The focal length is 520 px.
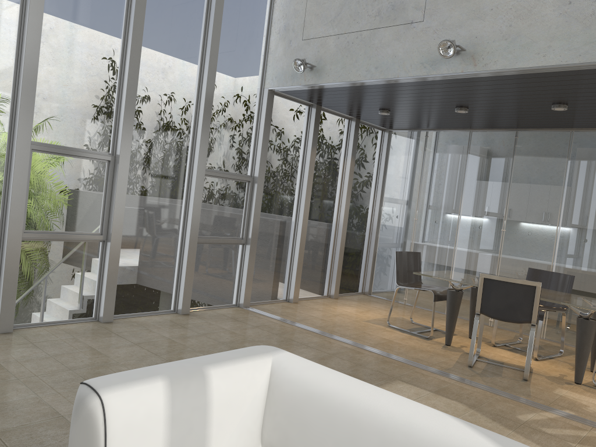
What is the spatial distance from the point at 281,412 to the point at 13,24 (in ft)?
12.8

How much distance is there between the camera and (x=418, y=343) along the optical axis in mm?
5636

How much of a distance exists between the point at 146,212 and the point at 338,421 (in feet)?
12.8

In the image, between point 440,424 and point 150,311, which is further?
point 150,311

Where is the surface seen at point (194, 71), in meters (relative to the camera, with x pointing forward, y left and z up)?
(5.55, 1.12, 1.63)

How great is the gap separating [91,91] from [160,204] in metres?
1.30

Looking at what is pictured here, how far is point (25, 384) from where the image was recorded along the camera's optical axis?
3.35 metres

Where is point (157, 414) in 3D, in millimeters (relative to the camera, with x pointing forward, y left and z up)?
(1776, 484, -658)

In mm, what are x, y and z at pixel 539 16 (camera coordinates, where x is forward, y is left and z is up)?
(4176, -1957, 1674)

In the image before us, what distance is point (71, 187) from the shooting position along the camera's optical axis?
472cm

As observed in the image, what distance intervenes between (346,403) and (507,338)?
5.18m

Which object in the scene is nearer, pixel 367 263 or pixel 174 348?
pixel 174 348

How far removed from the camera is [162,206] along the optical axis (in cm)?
545

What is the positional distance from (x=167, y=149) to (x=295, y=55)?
1.86m

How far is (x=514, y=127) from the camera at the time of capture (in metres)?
6.85

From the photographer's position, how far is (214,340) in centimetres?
485

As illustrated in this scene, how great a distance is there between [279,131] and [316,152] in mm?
792

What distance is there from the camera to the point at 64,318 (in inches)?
189

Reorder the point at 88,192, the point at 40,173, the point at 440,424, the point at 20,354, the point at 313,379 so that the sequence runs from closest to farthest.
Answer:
the point at 440,424
the point at 313,379
the point at 20,354
the point at 40,173
the point at 88,192

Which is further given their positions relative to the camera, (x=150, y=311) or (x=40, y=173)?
(x=150, y=311)

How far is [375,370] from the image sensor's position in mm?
4518

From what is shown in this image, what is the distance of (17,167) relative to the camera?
425cm

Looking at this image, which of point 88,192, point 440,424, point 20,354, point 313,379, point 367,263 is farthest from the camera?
point 367,263
